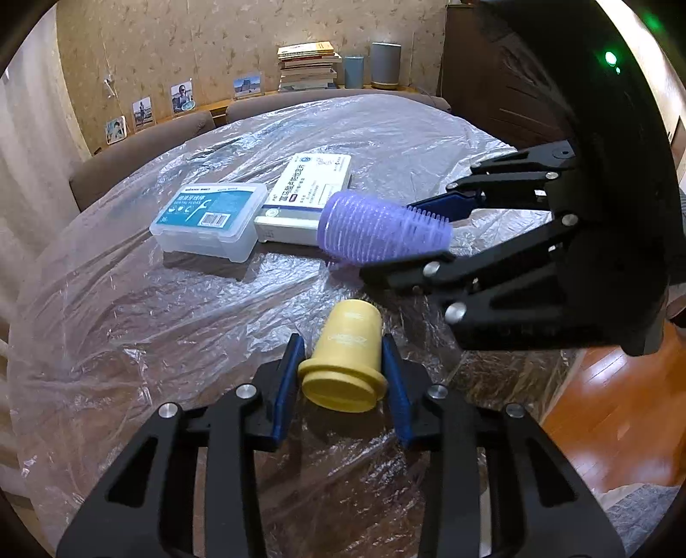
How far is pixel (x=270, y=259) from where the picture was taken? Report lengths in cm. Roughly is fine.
It's roughly 16 centimetres from the lens.

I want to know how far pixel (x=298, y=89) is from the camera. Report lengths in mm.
882 millimetres from the camera.

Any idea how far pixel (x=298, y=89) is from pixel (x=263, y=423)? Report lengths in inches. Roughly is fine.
It's about 47 inches.

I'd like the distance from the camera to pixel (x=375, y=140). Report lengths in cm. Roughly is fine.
25 centimetres or so.

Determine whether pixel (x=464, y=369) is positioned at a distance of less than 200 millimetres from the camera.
yes

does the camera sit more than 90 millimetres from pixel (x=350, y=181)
yes

